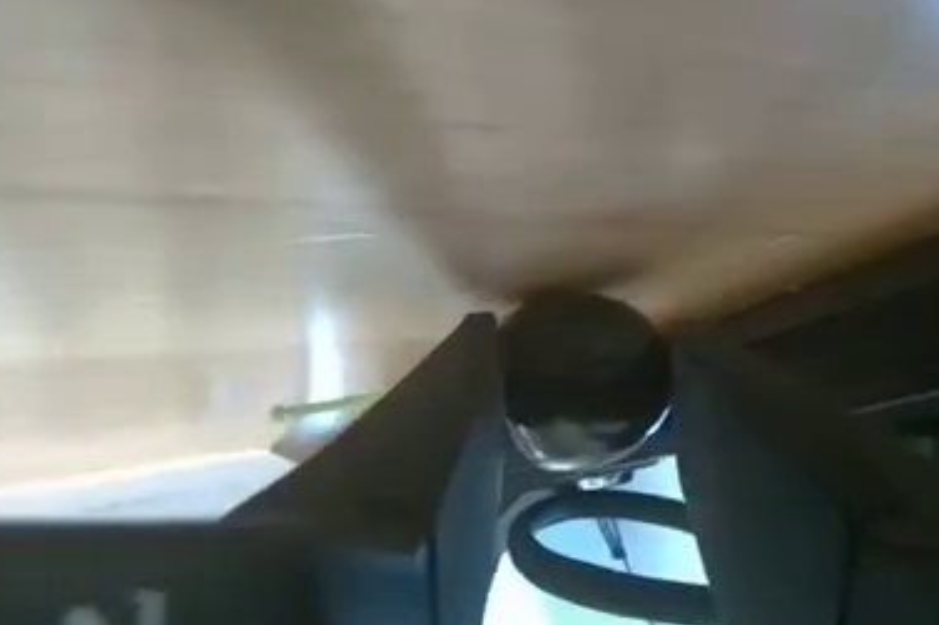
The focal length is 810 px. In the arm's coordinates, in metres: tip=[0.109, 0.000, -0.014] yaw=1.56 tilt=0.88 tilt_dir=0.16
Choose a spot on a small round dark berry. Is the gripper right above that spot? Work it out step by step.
Small round dark berry: at (584, 382)
Spot straight below the gripper: (601, 362)
Gap right in the image ≈ -0.004 m
Gap up in the image ≈ 0.002 m
Image right, in the arm's axes = (cos(yaw), sin(yaw)) = (cos(1.56), sin(1.56)) = (0.011, 1.000)
Image up, in the arm's axes = (-sin(yaw), cos(yaw)) = (-1.000, 0.011)
Move = gap right · image right + gap up · image up = -0.004 · (0.011, 1.000) + 0.002 · (-1.000, 0.011) = (-0.002, -0.004) m
Target = tip + move = (0.109, 0.000) + (-0.002, -0.004) = (0.107, -0.004) m
Distance to move = √((-0.002)² + (-0.004)²) = 0.004 m
Lined up (within 0.02 m)? 0.004 < 0.02, so yes
